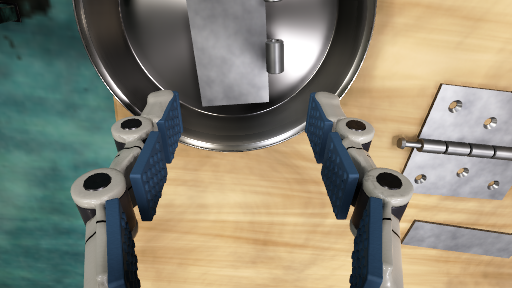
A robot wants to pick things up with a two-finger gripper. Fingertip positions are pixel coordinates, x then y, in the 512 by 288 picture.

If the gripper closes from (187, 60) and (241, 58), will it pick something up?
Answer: No

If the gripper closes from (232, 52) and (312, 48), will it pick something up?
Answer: Yes

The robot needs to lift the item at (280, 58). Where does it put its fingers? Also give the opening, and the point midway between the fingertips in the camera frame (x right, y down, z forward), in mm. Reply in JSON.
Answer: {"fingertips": [[246, 55], [299, 53]], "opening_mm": 32, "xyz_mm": [11, -55, 188]}

